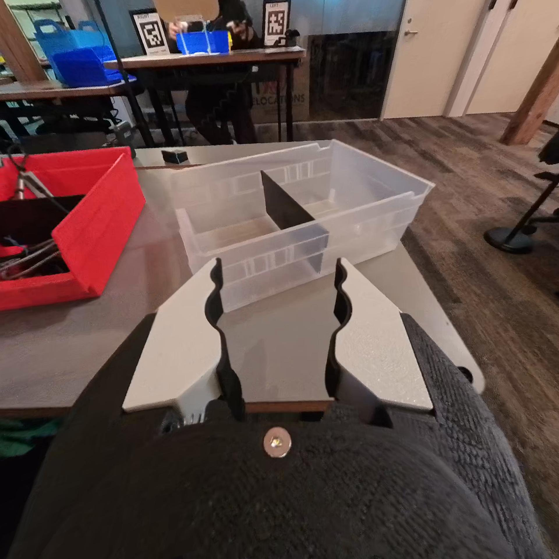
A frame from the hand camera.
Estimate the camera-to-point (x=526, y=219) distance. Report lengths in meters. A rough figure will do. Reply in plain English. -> About 1.4 meters from the camera.
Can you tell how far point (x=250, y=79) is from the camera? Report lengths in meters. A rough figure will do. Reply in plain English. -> Close to 1.5 meters.
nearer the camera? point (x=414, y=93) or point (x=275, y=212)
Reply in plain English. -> Point (x=275, y=212), I think.
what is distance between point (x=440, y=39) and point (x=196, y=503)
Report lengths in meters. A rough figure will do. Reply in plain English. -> I get 4.7 meters.
